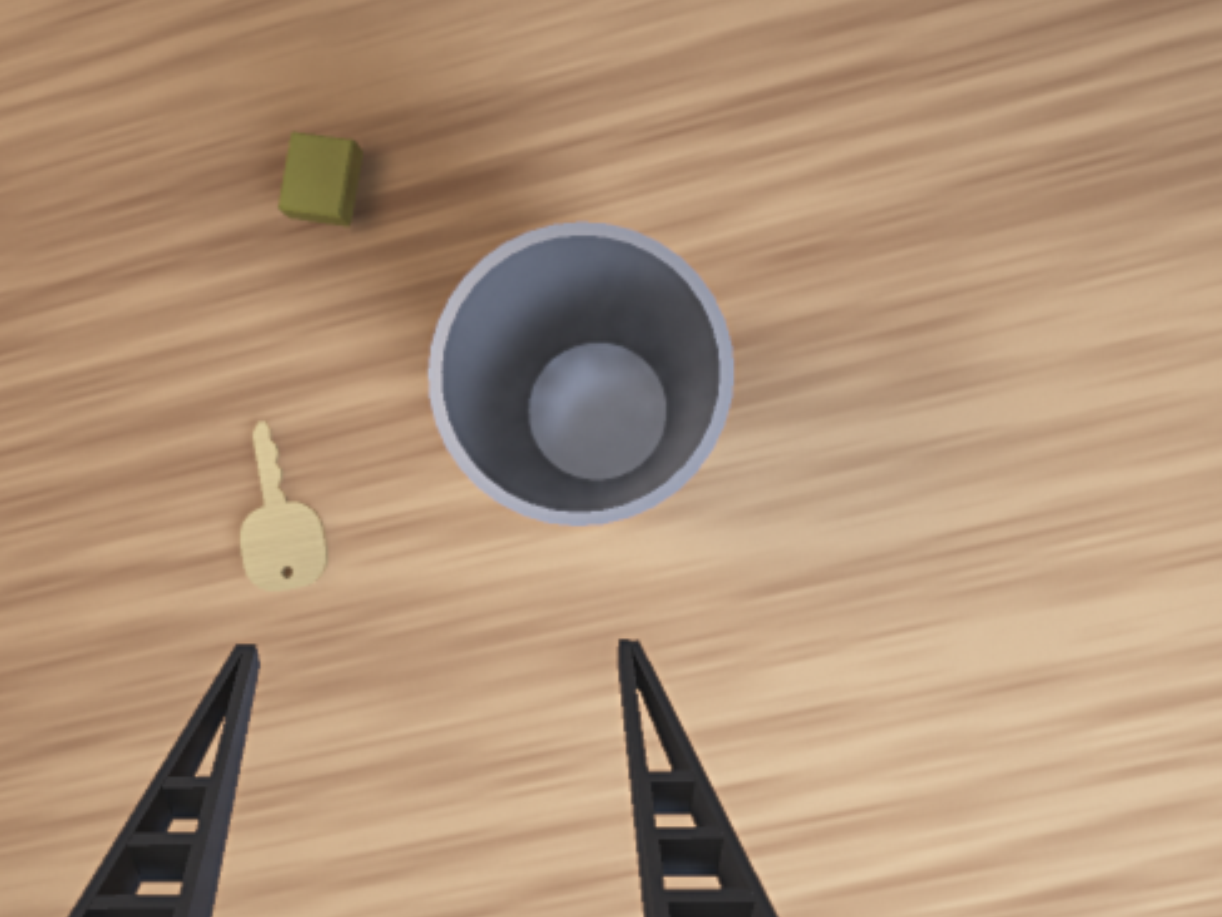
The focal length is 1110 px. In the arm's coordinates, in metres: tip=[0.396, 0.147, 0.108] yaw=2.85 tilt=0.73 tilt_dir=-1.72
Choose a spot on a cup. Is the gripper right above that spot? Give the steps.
Cup: at (582, 374)
Where the gripper would land, going straight down: (549, 579)
Offset right in the image ~ 0.010 m
Offset up in the image ~ 0.063 m
Image right, in the arm's axes = (cos(yaw), sin(yaw)) = (cos(2.85), sin(2.85)) = (-0.958, 0.287)
Image up, in the arm's axes = (-sin(yaw), cos(yaw)) = (-0.287, -0.958)
Move = offset right * image right + offset up * image up = 0.010 * (-0.958, 0.287) + 0.063 * (-0.287, -0.958) = (-0.028, -0.057) m
New position = tip + move = (0.396, 0.147) + (-0.028, -0.057) = (0.368, 0.090) m
Distance to move = sqrt((-0.028)**2 + (-0.057)**2) = 0.064 m
Lined up (within 0.02 m)? 0.064 >= 0.02, so no
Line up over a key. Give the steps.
Key: at (281, 529)
Where the gripper would land, going straight down: (549, 579)
Offset right in the image ~ -0.085 m
Offset up in the image ~ 0.016 m
Image right, in the arm's axes = (cos(yaw), sin(yaw)) = (cos(2.85), sin(2.85)) = (-0.958, 0.287)
Image up, in the arm's axes = (-sin(yaw), cos(yaw)) = (-0.287, -0.958)
Move = offset right * image right + offset up * image up = -0.085 * (-0.958, 0.287) + 0.016 * (-0.287, -0.958) = (0.077, -0.040) m
New position = tip + move = (0.396, 0.147) + (0.077, -0.040) = (0.473, 0.107) m
Distance to move = sqrt(0.077**2 + (-0.040)**2) = 0.087 m
Lined up already (within 0.02 m)? 0.087 >= 0.02, so no
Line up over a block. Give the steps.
Block: at (321, 179)
Where the gripper would land, going straight down: (549, 579)
Offset right in the image ~ -0.069 m
Offset up in the image ~ 0.125 m
Image right, in the arm's axes = (cos(yaw), sin(yaw)) = (cos(2.85), sin(2.85)) = (-0.958, 0.287)
Image up, in the arm's axes = (-sin(yaw), cos(yaw)) = (-0.287, -0.958)
Move = offset right * image right + offset up * image up = -0.069 * (-0.958, 0.287) + 0.125 * (-0.287, -0.958) = (0.030, -0.140) m
New position = tip + move = (0.396, 0.147) + (0.030, -0.140) = (0.426, 0.007) m
Distance to move = sqrt(0.030**2 + (-0.140)**2) = 0.143 m
Lined up already (within 0.02 m)? 0.143 >= 0.02, so no
